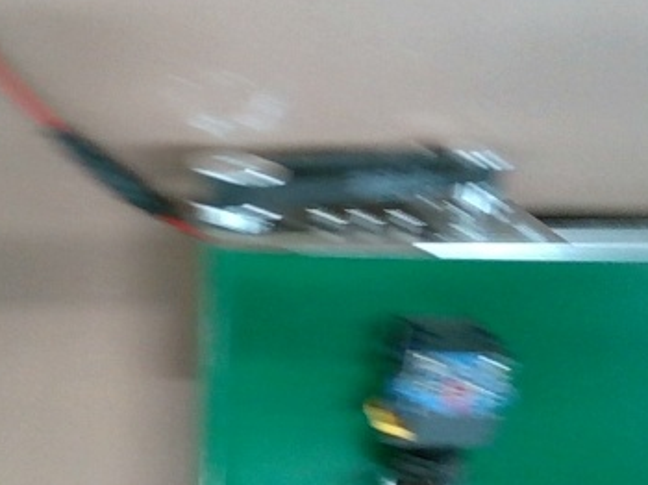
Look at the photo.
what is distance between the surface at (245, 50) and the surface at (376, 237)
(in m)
0.096 metres
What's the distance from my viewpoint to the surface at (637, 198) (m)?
0.360 metres
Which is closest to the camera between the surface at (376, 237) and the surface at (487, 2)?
the surface at (376, 237)
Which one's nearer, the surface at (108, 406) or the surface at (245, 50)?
the surface at (245, 50)
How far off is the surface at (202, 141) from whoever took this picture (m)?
0.302 metres
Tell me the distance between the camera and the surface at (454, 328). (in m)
0.282 metres
